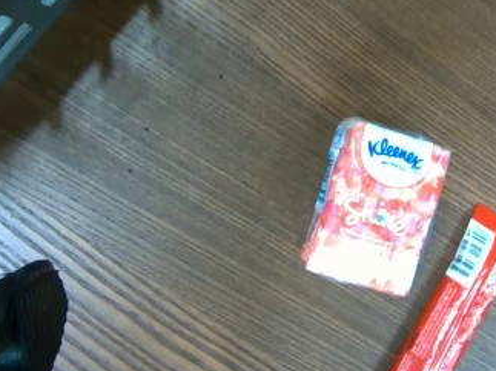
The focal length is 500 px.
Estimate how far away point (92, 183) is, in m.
0.245
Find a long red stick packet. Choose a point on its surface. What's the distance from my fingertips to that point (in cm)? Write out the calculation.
Where the fingertips would meet: at (310, 289), depth: about 9.5 cm
Long red stick packet: at (495, 241), depth: about 27.0 cm
Forward = object depth - fingertip depth = 27.0 - 9.5 = 17.5 cm
Right of the fingertips: about 9.9 cm
Down from the fingertips: about 3.6 cm
Distance = sqrt(forward^2 + right^2 + down^2) = sqrt(17.5^2 + 9.9^2 + 3.6^2) = 20.4 cm
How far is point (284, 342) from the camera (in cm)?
25.5
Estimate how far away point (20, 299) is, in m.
0.082
